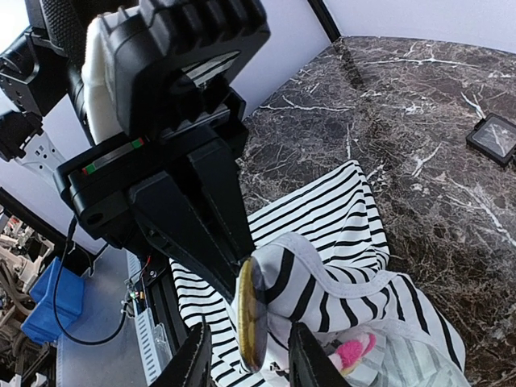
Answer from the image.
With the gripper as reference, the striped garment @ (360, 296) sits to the right.
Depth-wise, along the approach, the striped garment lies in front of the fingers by 4.3 cm.
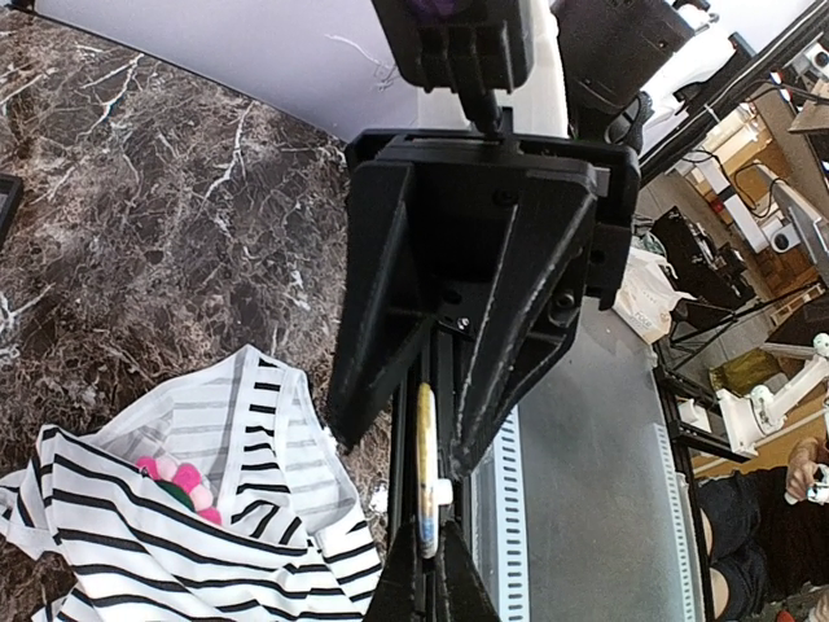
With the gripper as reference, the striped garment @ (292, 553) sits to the left.
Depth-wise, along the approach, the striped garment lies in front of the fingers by 9.2 cm.
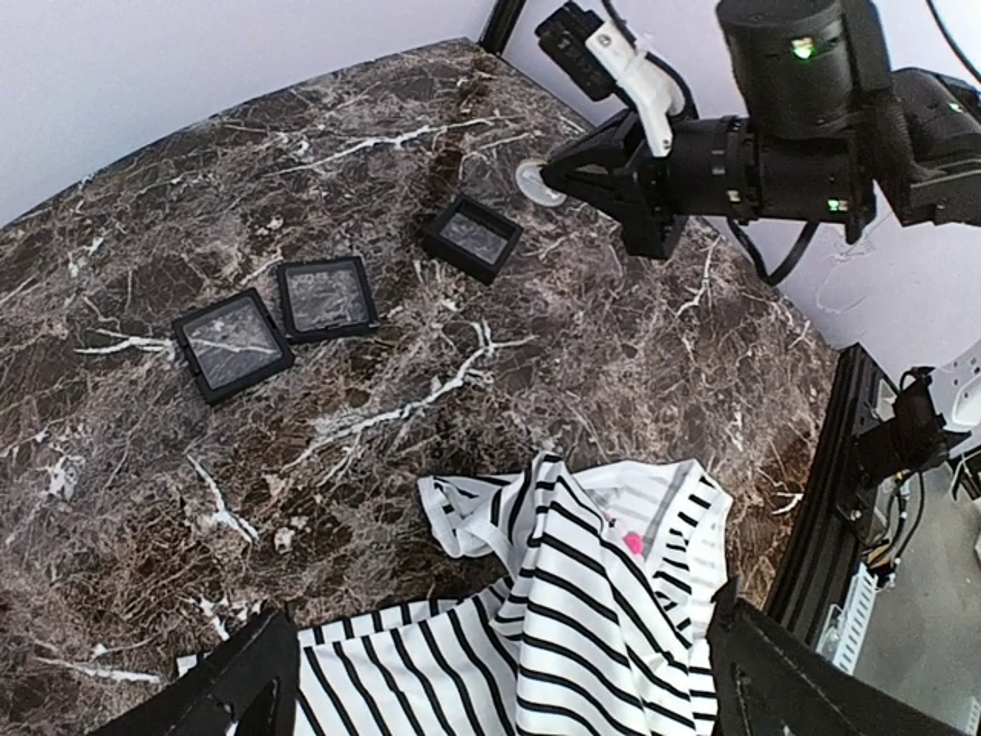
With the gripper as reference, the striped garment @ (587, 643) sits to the right.
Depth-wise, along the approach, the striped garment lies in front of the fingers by 11.2 cm.
